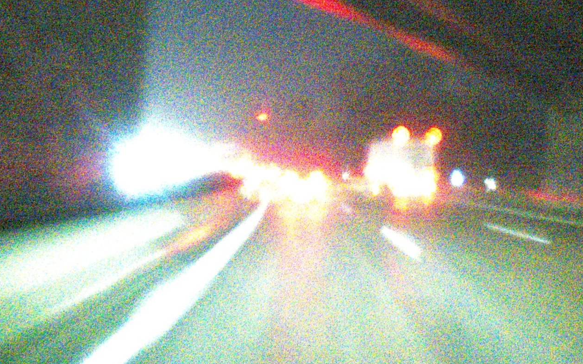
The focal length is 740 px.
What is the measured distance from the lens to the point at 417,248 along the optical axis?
1598cm

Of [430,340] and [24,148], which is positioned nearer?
[430,340]

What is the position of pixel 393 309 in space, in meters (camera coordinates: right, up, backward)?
(1.17, -1.39, -8.47)

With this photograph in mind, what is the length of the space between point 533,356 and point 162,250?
915 centimetres

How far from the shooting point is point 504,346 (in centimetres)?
657

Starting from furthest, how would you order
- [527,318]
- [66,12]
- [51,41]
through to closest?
[66,12]
[51,41]
[527,318]

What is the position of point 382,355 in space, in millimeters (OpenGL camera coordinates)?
(758, -1389, -6207)

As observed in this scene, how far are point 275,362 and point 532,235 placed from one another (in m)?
14.8

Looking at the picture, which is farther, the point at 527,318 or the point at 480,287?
the point at 480,287

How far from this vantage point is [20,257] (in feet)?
25.2

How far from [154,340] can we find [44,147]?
12.2 ft

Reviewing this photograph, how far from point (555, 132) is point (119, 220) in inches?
1334

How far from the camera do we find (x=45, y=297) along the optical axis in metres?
8.07

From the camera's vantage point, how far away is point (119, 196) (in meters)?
13.9

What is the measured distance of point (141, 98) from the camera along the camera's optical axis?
590 inches

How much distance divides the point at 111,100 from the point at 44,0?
11.6 ft

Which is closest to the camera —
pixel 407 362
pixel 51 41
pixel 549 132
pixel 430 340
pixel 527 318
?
pixel 407 362

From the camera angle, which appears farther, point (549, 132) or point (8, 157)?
point (549, 132)

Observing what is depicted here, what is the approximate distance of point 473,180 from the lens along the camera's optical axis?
6094cm

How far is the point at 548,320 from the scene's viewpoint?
7694 mm

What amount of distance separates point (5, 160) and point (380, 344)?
15.9ft

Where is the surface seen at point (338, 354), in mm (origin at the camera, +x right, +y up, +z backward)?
(405, -1415, -6422)

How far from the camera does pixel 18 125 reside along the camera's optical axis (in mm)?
9150
